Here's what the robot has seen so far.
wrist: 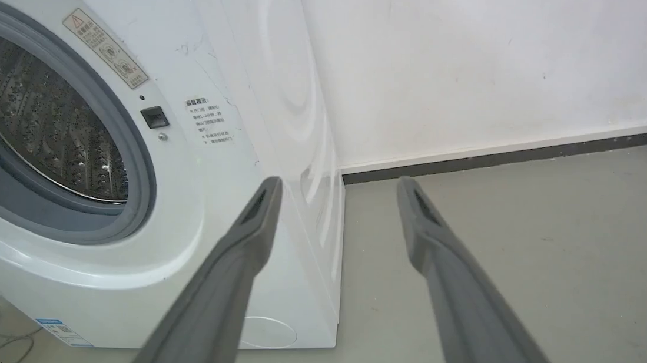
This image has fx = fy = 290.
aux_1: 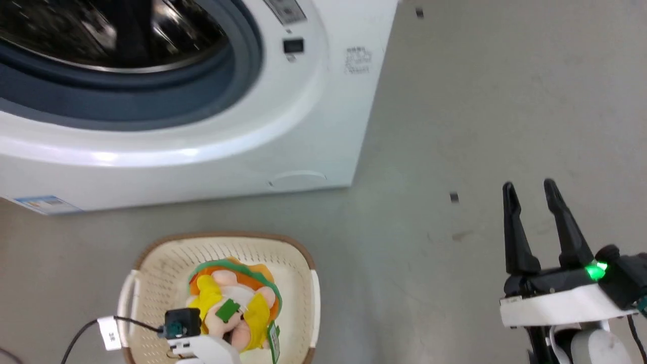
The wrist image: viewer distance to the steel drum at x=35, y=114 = 50.2 cm
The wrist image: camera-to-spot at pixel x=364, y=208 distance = 83.9 cm
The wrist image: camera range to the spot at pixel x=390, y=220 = 77.6 cm
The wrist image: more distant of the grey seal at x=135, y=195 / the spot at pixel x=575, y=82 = the spot at pixel x=575, y=82
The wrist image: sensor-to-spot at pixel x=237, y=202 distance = 33.4 cm
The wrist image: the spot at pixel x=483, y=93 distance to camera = 73.0 cm
